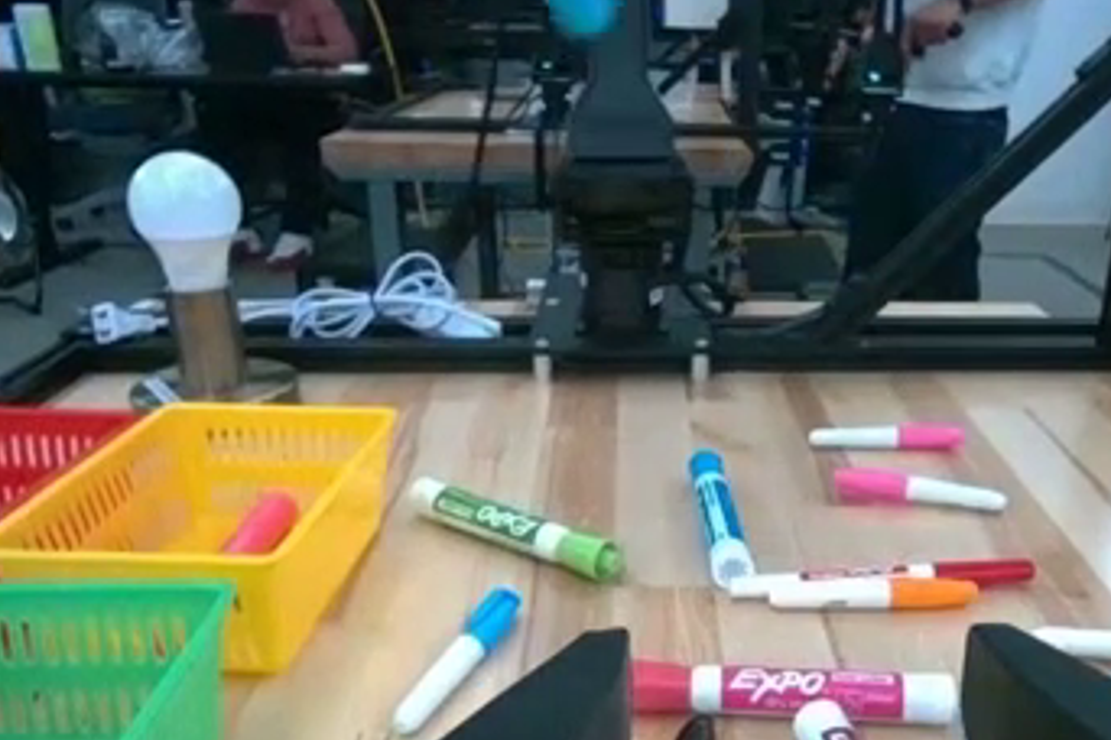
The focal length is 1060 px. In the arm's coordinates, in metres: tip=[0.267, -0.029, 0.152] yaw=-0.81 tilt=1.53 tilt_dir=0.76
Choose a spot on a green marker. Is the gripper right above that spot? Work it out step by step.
Green marker: pixel (586, 553)
Where the gripper would land: below the image
Gap right in the image: about -0.068 m
Gap up in the image: about 0.324 m
Image right, in the arm's axes = (cos(yaw), sin(yaw)) = (cos(-0.81), sin(-0.81)) = (0.689, -0.724)
Image up, in the arm's axes = (-sin(yaw), cos(yaw)) = (0.724, 0.689)
Move = gap right * image right + gap up * image up = -0.068 * (0.689, -0.724) + 0.324 * (0.724, 0.689) = (0.188, 0.272) m
Goal = tip + move = (0.267, -0.029) + (0.188, 0.272) = (0.455, 0.243) m
Distance to move = sqrt(0.188^2 + 0.272^2) = 0.331 m
Lined up (within 0.02 m)? 0.331 >= 0.02, so no
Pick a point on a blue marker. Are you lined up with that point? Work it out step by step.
Blue marker: pixel (729, 556)
Where the gripper would land: below the image
Gap right in the image: about -0.006 m
Gap up in the image: about 0.322 m
Image right, in the arm's axes = (cos(yaw), sin(yaw)) = (cos(-0.81), sin(-0.81)) = (0.689, -0.724)
Image up, in the arm's axes = (-sin(yaw), cos(yaw)) = (0.724, 0.689)
Move = gap right * image right + gap up * image up = -0.006 * (0.689, -0.724) + 0.322 * (0.724, 0.689) = (0.229, 0.226) m
Goal = tip + move = (0.267, -0.029) + (0.229, 0.226) = (0.496, 0.197) m
Distance to move = sqrt(0.229^2 + 0.226^2) = 0.322 m
Lined up (within 0.02 m)? 0.322 >= 0.02, so no
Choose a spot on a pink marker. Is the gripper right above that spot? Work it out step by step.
Pink marker: pixel (765, 692)
Where the gripper would land: below the image
Gap right in the image: about 0.005 m
Gap up in the image: about 0.224 m
Image right, in the arm's axes = (cos(yaw), sin(yaw)) = (cos(-0.81), sin(-0.81)) = (0.689, -0.724)
Image up, in the arm's axes = (-sin(yaw), cos(yaw)) = (0.724, 0.689)
Move = gap right * image right + gap up * image up = 0.005 * (0.689, -0.724) + 0.224 * (0.724, 0.689) = (0.166, 0.151) m
Goal = tip + move = (0.267, -0.029) + (0.166, 0.151) = (0.433, 0.122) m
Distance to move = sqrt(0.166^2 + 0.151^2) = 0.224 m
Lined up (within 0.02 m)? 0.224 >= 0.02, so no
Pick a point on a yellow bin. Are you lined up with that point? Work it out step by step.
Yellow bin: pixel (131, 520)
Where the gripper would land: below the image
Gap right in the image: about -0.266 m
Gap up in the image: about 0.324 m
Image right, in the arm's axes = (cos(yaw), sin(yaw)) = (cos(-0.81), sin(-0.81)) = (0.689, -0.724)
Image up, in the arm's axes = (-sin(yaw), cos(yaw)) = (0.724, 0.689)
Move = gap right * image right + gap up * image up = -0.266 * (0.689, -0.724) + 0.324 * (0.724, 0.689) = (0.051, 0.416) m
Goal = tip + move = (0.267, -0.029) + (0.051, 0.416) = (0.318, 0.387) m
Distance to move = sqrt(0.051^2 + 0.416^2) = 0.419 m
Lined up (within 0.02 m)? 0.419 >= 0.02, so no
